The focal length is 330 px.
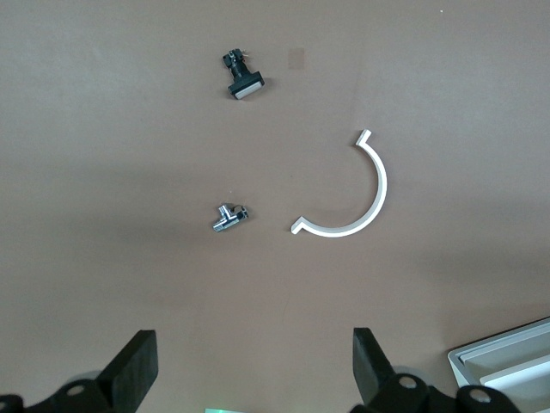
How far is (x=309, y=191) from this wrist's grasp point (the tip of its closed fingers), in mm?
385

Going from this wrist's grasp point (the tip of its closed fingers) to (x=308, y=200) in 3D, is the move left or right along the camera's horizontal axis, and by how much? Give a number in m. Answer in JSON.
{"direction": "right", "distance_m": 0.060}

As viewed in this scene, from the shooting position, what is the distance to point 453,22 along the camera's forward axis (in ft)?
1.540

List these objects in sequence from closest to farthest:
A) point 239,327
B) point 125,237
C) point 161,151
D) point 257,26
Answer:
point 257,26, point 161,151, point 125,237, point 239,327

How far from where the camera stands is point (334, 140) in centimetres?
51.3

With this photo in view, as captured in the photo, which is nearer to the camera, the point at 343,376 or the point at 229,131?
the point at 229,131

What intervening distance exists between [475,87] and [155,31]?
0.478m

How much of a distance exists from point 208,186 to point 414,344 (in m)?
0.458

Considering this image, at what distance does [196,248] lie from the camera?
559 mm

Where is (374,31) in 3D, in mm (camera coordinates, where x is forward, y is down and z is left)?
(474, -257, -139)

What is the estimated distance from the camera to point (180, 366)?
2.018 feet

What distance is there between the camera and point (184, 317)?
0.591 meters

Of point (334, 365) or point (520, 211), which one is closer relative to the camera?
point (520, 211)

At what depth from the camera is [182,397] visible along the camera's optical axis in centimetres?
63.1

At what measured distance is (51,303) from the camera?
590mm

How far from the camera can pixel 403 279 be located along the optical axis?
1.855 feet

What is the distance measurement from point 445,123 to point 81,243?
621mm

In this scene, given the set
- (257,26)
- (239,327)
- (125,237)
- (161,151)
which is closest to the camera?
(257,26)

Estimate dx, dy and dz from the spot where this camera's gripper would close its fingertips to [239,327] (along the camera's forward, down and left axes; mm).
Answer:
(430, 147, 58)

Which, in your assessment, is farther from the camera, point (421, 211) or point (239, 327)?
point (239, 327)

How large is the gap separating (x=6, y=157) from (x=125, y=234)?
221 mm

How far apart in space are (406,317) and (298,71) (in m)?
0.447

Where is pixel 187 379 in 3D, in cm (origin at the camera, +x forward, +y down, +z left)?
(62.2, 31.8, 16.9)

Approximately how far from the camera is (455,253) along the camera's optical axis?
21.74 inches

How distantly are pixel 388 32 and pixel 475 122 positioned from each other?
0.190 metres

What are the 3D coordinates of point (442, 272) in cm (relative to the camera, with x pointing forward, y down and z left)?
(56.1, 10.5, -27.8)

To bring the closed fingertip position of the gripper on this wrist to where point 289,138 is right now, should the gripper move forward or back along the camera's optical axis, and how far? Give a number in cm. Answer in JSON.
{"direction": "forward", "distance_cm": 34.9}
